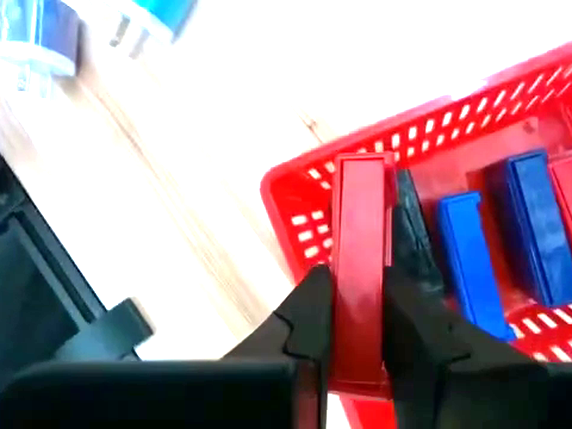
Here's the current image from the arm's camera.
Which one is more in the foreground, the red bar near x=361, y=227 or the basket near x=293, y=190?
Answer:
The red bar
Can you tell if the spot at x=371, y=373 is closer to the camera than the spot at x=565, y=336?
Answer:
Yes
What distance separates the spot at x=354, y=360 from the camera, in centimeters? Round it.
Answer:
9 cm
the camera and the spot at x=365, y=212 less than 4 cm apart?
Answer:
No
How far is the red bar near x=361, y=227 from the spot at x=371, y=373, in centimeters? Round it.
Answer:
3 cm
